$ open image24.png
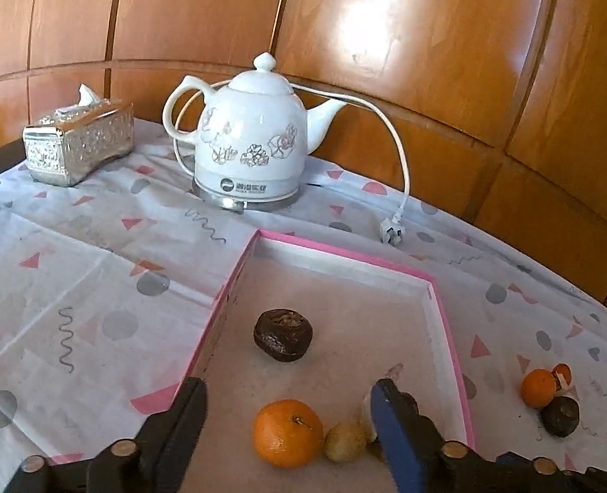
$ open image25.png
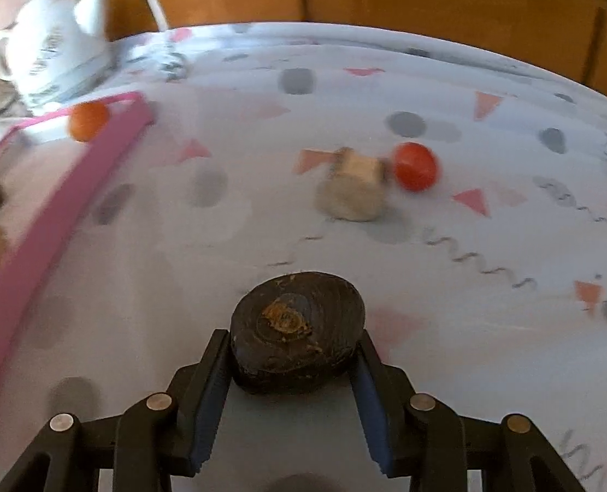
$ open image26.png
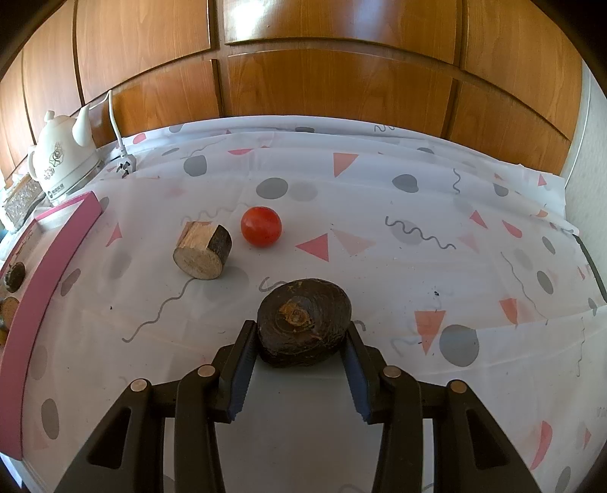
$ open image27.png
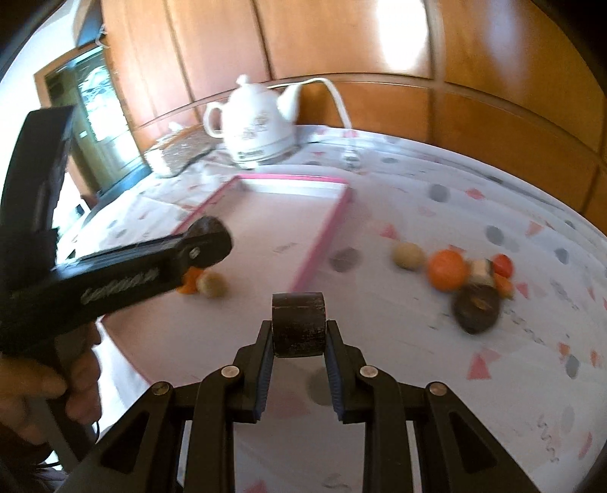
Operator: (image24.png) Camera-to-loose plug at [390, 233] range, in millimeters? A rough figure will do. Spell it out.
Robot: four hundred twenty millimetres
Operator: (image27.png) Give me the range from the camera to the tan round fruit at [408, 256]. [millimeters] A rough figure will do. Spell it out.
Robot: two hundred seven millimetres
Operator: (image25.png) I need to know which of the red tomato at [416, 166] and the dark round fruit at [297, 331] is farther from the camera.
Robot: the red tomato
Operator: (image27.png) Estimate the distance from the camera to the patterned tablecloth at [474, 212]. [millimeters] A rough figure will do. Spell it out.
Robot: two hundred forty-eight millimetres
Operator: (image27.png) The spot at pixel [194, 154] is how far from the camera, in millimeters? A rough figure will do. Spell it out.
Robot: five hundred sixty-five millimetres
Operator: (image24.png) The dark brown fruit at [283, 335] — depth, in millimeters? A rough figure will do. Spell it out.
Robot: two hundred twenty-one millimetres
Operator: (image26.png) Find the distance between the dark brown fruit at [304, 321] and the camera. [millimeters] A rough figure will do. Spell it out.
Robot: one hundred three millimetres
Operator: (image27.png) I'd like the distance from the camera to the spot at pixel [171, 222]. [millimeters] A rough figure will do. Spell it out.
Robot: three hundred fifty-six millimetres
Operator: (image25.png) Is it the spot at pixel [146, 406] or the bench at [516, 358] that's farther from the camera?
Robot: the bench at [516, 358]
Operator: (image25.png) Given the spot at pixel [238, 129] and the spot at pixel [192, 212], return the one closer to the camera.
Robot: the spot at pixel [192, 212]
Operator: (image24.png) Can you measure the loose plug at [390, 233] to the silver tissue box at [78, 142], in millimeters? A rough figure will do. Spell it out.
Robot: four hundred sixty millimetres
